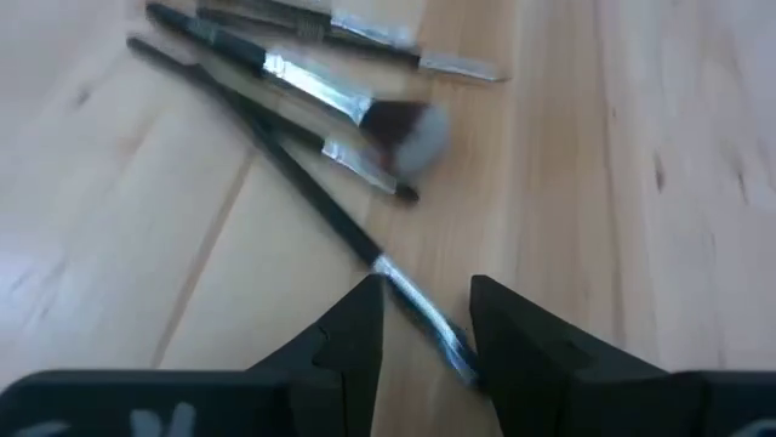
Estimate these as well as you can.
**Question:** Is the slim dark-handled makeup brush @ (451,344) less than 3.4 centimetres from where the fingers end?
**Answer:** Yep

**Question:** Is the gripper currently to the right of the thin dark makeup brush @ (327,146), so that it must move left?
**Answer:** Yep

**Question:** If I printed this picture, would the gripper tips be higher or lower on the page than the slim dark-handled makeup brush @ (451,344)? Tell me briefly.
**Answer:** The gripper tips are higher in the picture.

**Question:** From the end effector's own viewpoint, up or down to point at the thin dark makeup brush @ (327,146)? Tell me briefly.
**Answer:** Shift up.

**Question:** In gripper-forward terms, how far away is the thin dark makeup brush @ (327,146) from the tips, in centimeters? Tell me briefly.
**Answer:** Roughly 4.1 centimetres.

